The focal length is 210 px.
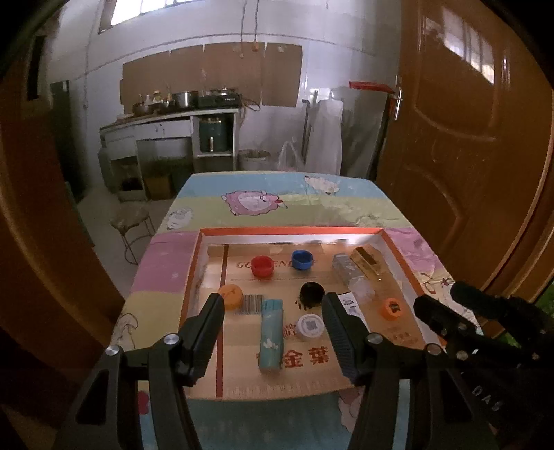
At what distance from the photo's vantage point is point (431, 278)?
0.290 metres

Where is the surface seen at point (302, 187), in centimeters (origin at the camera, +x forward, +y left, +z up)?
(49.5, -6.6, 13.0)

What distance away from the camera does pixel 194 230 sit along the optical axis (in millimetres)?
344

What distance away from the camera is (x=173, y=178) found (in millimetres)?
1611

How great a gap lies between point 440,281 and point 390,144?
86.3 centimetres

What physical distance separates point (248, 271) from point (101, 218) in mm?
1886

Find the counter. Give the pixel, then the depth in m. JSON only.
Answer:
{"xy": [163, 262], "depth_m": 0.277}

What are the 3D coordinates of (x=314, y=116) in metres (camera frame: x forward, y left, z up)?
(1.245, -0.267, 0.851)

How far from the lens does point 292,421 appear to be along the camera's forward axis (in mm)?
142

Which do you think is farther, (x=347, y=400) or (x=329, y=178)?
(x=329, y=178)

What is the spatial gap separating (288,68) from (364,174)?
1233 mm

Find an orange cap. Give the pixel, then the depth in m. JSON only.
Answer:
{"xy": [230, 296], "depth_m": 0.229}

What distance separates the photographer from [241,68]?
55.20 inches

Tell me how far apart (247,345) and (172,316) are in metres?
0.094

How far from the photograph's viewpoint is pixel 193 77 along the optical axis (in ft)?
4.556

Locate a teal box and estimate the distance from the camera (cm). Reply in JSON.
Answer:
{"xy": [271, 334], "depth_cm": 20.0}

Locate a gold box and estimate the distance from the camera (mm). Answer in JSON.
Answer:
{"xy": [366, 262], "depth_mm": 286}

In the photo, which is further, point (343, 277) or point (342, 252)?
point (342, 252)

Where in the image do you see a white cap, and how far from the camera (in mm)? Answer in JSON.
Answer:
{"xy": [310, 325], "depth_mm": 210}

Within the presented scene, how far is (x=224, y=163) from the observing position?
157.6 centimetres

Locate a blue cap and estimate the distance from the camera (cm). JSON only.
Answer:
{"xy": [302, 260], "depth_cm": 29.7}

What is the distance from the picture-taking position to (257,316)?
0.745 ft

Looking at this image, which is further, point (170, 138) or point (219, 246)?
point (170, 138)
